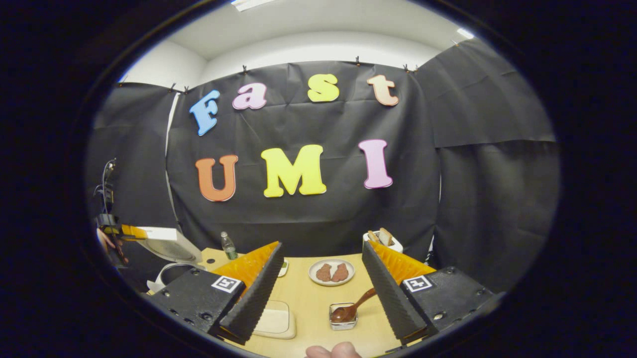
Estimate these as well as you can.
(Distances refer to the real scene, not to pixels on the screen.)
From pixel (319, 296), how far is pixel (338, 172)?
approx. 72.4 cm

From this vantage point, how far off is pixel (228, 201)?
approx. 87.1 cm

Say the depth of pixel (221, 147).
approx. 85.0 cm

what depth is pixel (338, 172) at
approx. 90.6 cm

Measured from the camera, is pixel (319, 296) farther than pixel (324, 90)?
no

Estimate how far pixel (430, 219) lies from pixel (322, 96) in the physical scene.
approx. 118.7 cm

